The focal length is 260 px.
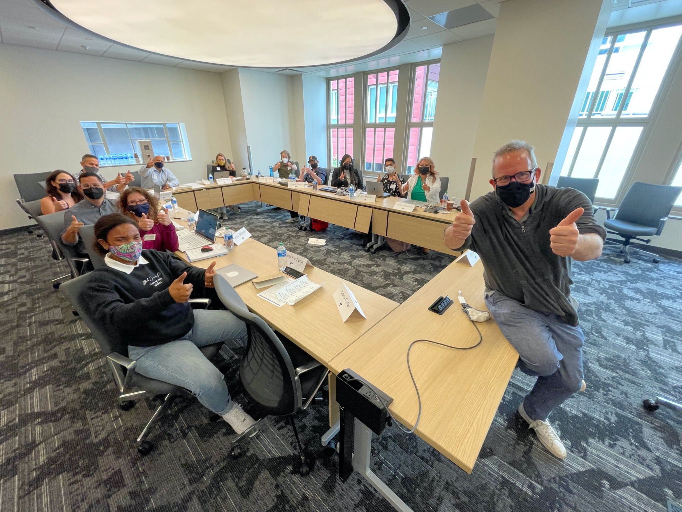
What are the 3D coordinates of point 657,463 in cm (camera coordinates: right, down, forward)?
(175, 114, 142)

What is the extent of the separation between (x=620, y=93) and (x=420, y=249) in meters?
3.87

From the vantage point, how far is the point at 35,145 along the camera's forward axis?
185 inches

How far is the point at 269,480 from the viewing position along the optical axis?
4.46ft

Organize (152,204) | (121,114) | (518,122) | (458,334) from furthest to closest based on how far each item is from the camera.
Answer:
1. (121,114)
2. (518,122)
3. (152,204)
4. (458,334)

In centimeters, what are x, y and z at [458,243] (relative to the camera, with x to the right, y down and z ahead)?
(65, -7, 143)

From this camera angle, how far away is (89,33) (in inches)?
74.2

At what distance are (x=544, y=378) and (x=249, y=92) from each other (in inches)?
304

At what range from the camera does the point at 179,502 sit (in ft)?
4.18

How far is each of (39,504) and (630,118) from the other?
7.24 m

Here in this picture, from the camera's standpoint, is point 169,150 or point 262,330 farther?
point 169,150

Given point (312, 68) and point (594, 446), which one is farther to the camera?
point (312, 68)

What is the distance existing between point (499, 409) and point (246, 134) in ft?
24.1

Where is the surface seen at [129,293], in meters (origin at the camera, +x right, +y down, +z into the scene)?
(-1.15, 0.20, 1.40)

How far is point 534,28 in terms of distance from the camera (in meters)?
2.91

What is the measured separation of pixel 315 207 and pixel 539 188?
3.43m

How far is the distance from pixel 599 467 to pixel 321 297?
5.87 ft

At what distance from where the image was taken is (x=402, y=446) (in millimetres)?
1503

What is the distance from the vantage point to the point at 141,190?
7.15 feet

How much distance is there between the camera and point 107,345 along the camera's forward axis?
1285 millimetres

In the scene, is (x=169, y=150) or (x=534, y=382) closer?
(x=534, y=382)

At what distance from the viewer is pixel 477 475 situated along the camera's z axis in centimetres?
136

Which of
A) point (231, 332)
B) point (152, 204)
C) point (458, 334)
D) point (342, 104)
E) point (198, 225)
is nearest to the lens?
point (458, 334)
